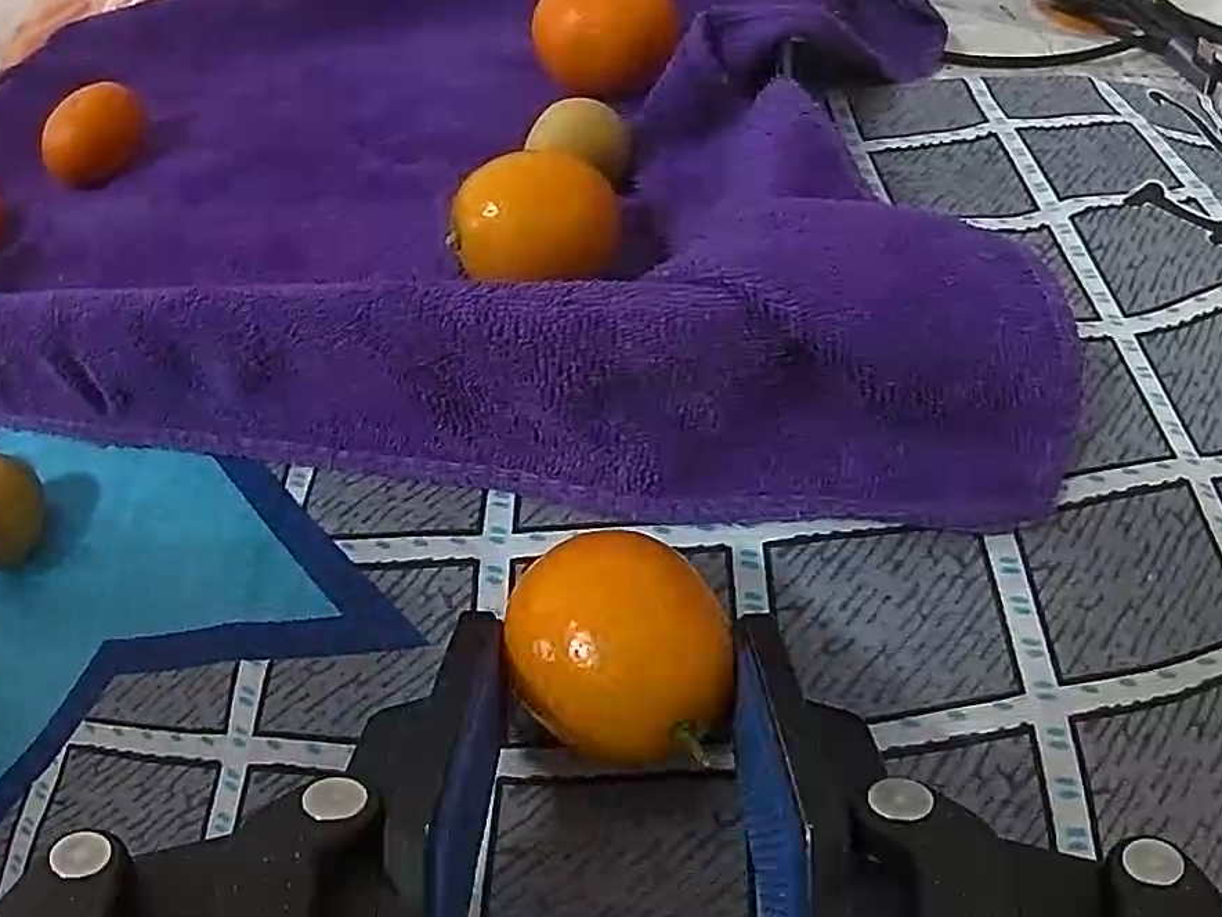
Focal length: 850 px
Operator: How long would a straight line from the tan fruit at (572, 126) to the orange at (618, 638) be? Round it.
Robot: About 13 centimeters.
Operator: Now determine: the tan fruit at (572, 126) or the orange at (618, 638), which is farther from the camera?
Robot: The tan fruit.
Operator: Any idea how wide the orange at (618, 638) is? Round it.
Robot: About 3 centimeters.
